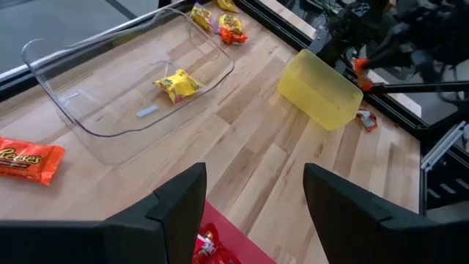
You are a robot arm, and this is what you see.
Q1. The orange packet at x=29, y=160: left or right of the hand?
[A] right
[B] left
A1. [B] left

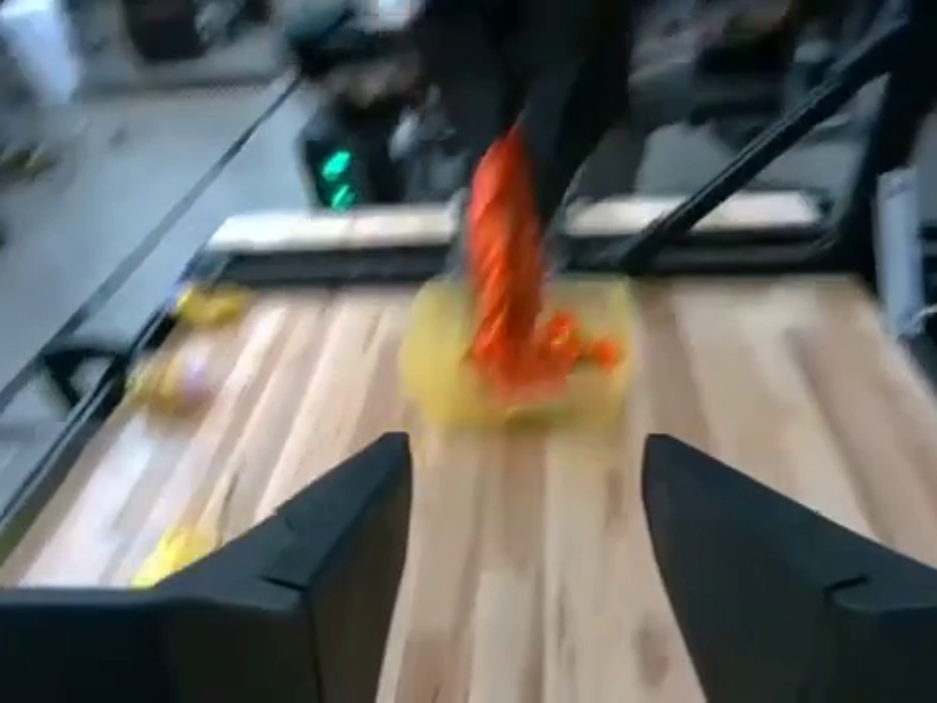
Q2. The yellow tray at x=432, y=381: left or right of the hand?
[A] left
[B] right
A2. [A] left

